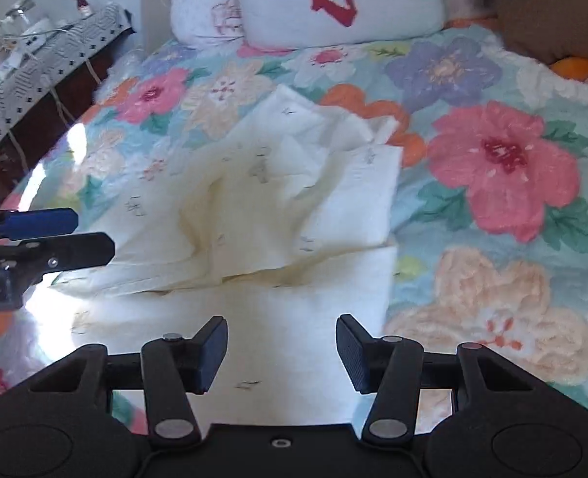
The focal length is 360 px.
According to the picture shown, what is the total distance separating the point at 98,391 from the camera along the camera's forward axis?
0.07 m

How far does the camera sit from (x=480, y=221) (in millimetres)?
274

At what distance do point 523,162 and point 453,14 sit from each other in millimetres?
316

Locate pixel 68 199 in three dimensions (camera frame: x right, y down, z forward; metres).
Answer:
(-0.321, -0.058, 0.444)

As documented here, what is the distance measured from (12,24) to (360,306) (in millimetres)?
1548

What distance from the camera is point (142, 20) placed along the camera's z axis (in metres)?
0.92

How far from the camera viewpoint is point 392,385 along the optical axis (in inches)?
2.84

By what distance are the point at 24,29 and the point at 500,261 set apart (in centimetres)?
160.7

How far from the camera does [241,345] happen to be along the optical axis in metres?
0.24

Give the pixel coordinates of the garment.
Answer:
(284, 197)

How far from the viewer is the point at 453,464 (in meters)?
0.05

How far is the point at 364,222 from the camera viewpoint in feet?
0.85

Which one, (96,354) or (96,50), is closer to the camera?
(96,354)

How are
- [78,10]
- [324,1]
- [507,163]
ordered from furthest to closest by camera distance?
1. [78,10]
2. [324,1]
3. [507,163]

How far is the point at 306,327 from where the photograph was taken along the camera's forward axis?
23.3 centimetres

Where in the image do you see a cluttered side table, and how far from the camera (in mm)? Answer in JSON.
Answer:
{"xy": [41, 51], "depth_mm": 870}

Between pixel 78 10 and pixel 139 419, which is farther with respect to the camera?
pixel 78 10

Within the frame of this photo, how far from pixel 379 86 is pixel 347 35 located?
5.49 inches

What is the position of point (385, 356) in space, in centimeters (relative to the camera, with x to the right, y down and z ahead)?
(2.6, 3.3, 9.6)
